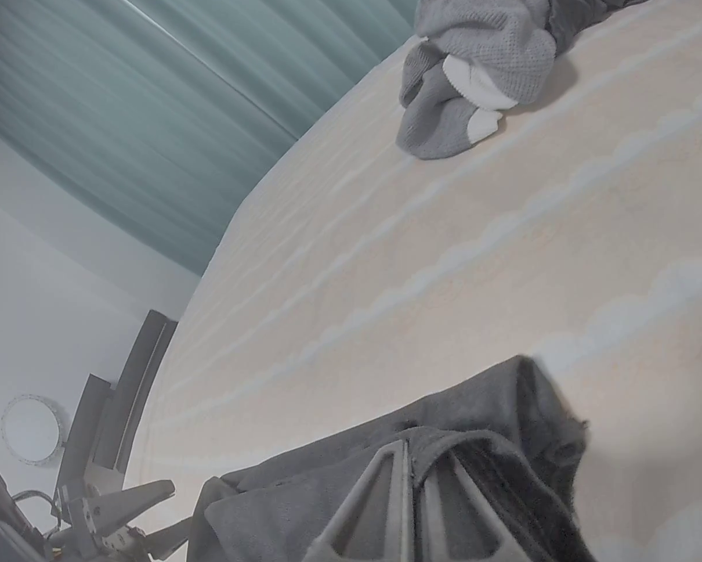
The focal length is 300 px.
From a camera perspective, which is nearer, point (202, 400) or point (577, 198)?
point (577, 198)

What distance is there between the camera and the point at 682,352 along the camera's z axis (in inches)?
2.28

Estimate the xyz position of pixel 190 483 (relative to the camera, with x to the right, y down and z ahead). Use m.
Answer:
(-0.208, 0.243, 0.312)

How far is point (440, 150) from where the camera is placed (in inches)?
8.93

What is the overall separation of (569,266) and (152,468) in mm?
715

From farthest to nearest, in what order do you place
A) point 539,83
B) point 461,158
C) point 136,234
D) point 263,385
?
point 136,234
point 263,385
point 461,158
point 539,83

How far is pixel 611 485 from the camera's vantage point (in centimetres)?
5.8

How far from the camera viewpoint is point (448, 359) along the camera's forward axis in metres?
0.13

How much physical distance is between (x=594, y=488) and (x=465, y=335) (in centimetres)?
8.4

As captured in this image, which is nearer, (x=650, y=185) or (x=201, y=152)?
(x=650, y=185)

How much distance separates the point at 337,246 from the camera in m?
0.29

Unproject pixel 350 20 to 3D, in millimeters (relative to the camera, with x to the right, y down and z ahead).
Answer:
(-49, -1089, 1038)

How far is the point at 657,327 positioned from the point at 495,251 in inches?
3.33

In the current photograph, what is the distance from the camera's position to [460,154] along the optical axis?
21.3cm

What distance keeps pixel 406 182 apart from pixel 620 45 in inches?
8.33

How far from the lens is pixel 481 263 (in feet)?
0.48

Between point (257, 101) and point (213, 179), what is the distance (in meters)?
0.62

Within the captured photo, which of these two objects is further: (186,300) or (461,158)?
(186,300)

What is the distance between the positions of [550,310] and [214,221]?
2.28 metres

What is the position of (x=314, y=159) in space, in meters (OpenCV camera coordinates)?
(-0.084, -0.262, 0.637)

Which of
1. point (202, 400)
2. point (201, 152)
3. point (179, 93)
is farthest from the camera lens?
point (201, 152)

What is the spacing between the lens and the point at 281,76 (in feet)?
4.17

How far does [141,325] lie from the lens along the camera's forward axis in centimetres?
214.6
